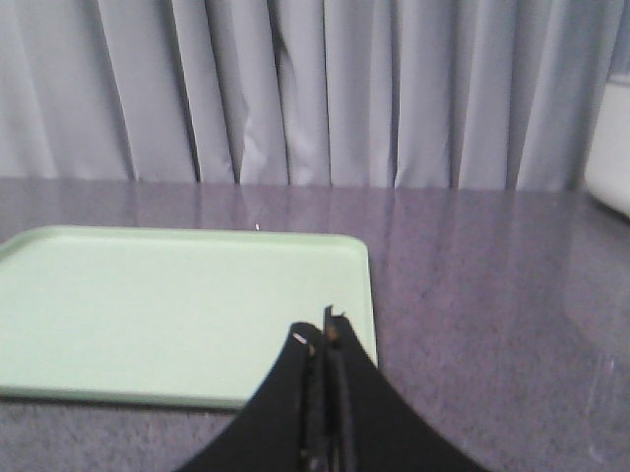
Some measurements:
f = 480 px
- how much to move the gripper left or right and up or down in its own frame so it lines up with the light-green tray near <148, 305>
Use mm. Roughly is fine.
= 143 left, then 137 down
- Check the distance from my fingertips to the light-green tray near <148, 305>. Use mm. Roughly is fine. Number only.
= 329
